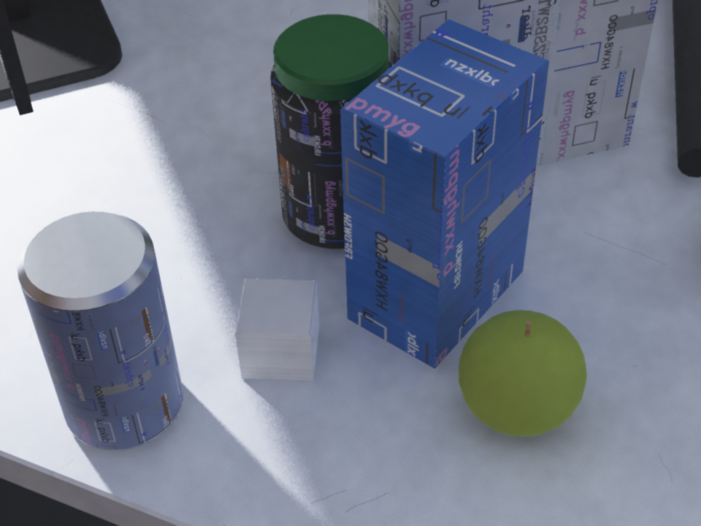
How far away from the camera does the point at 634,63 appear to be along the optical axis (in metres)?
0.746

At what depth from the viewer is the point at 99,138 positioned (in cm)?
81.5

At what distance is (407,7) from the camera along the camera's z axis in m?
0.662

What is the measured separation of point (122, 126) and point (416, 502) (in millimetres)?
361

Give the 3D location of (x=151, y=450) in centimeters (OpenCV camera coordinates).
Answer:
(-10.7, 10.1, 63.7)

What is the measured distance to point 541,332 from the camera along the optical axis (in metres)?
0.608

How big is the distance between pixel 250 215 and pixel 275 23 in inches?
8.28

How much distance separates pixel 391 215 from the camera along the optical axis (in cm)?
60.9

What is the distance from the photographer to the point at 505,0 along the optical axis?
26.76 inches

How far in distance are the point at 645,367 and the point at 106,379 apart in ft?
0.980

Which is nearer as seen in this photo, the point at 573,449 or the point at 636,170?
the point at 573,449

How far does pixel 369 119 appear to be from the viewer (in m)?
0.575

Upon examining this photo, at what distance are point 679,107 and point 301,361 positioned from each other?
1.078 feet

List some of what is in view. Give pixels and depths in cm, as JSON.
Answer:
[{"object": "can", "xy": [103, 328], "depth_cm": 56.1}, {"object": "box", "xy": [439, 187], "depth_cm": 57.0}]

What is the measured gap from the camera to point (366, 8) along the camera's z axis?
0.915 meters

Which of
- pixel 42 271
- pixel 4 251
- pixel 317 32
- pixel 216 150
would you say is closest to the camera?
pixel 42 271

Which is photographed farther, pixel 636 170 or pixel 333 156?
pixel 636 170

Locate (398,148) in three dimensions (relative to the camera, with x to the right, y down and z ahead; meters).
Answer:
(0.023, -0.055, 0.572)
